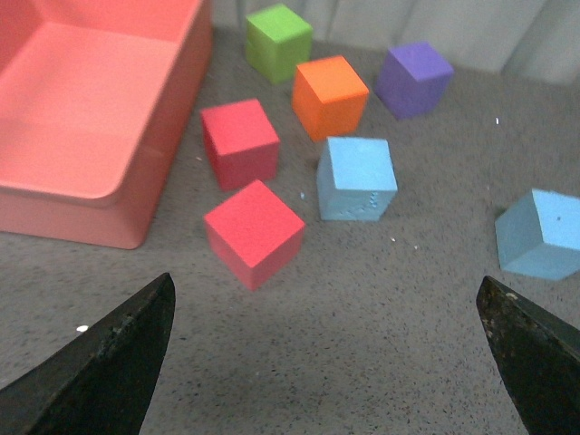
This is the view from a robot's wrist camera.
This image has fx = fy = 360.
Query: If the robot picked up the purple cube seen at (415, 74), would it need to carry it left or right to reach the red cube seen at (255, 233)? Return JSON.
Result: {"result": "left"}
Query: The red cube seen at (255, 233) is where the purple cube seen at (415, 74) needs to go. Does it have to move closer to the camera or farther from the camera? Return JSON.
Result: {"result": "closer"}
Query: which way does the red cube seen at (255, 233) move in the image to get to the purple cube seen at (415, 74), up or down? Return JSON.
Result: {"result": "up"}
